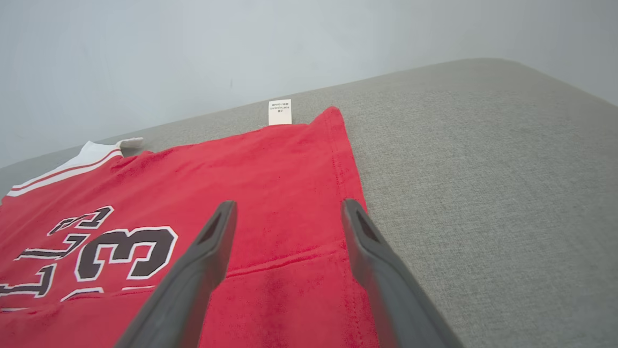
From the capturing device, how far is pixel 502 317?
12.3cm

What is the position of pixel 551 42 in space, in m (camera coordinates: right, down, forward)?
(0.479, -0.259, 0.538)

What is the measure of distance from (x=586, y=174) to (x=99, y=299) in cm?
34.7

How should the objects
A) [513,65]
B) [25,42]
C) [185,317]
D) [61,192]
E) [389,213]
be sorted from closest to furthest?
[185,317] → [389,213] → [61,192] → [513,65] → [25,42]

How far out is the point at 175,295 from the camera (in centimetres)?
6.1

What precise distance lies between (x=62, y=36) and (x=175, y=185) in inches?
20.88

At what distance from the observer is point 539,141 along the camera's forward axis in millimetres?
218

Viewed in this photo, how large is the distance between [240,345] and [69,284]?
0.151 m

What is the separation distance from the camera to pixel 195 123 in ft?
1.289

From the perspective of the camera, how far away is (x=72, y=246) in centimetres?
20.5

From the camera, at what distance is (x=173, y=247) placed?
187 millimetres

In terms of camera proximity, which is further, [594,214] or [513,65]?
[513,65]

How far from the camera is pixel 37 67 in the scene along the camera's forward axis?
532 millimetres

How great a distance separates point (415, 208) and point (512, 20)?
0.556m

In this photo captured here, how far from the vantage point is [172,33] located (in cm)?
51.7

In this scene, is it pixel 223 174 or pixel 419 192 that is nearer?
pixel 419 192

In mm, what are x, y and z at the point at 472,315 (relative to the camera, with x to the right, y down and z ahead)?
(83, 71, 127)
